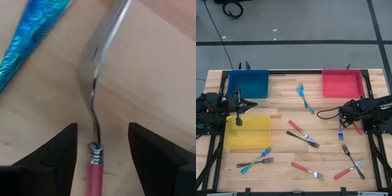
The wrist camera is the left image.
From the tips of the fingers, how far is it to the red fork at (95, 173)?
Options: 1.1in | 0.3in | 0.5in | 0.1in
1.1in
